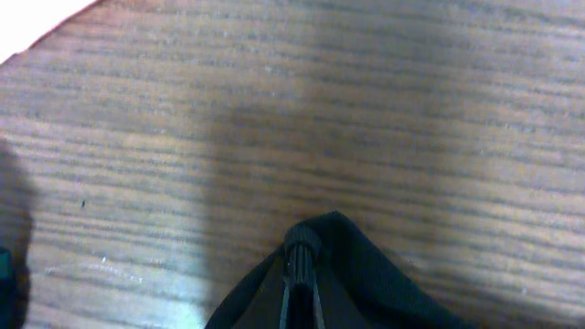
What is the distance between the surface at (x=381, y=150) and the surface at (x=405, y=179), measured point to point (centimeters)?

1.3 cm

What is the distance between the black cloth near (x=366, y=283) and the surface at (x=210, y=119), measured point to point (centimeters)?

7.6 cm

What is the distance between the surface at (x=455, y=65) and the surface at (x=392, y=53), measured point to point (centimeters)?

2.1 cm

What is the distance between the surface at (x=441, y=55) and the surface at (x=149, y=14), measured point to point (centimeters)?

10.1 cm

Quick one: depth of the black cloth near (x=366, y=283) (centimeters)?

9.7 cm

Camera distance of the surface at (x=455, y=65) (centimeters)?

9.8 cm

